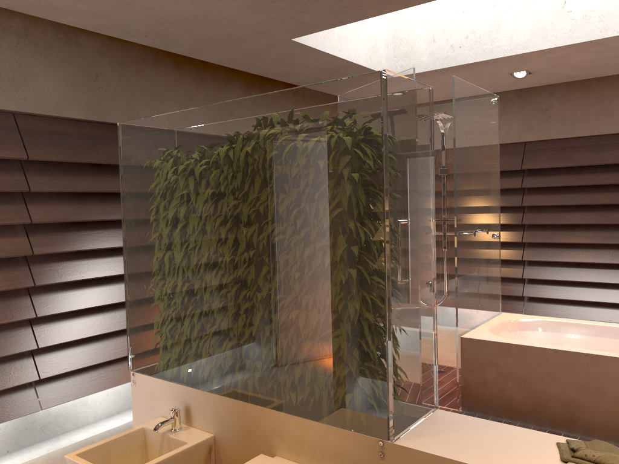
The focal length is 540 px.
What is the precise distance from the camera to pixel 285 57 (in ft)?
13.1

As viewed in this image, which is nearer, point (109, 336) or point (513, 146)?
point (109, 336)

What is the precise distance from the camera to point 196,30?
3343mm

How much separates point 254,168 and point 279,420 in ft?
3.15

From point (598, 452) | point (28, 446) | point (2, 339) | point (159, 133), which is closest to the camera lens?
point (598, 452)

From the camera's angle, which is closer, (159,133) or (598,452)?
(598,452)

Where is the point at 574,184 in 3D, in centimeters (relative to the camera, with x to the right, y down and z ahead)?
(260, -47, 525)

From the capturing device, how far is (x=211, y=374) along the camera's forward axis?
225 cm

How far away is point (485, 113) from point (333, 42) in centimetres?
123

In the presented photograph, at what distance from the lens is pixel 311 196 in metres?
1.89

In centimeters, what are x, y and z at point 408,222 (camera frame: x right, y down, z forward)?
(33, -3, 181)

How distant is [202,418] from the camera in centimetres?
230

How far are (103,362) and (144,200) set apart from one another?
163 centimetres

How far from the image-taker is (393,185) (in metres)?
1.73

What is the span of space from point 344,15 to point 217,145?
148 centimetres

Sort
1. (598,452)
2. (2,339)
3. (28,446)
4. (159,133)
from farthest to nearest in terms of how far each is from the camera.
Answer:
(28,446) → (2,339) → (159,133) → (598,452)

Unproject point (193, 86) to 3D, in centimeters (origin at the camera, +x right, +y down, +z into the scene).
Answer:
(-93, -116, 427)

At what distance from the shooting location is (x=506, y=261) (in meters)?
5.78

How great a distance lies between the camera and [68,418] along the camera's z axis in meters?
3.56

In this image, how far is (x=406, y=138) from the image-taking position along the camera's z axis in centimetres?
180

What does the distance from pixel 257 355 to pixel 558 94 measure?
464 centimetres

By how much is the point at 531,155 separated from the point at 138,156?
4.38m

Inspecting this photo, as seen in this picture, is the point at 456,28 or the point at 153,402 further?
the point at 456,28
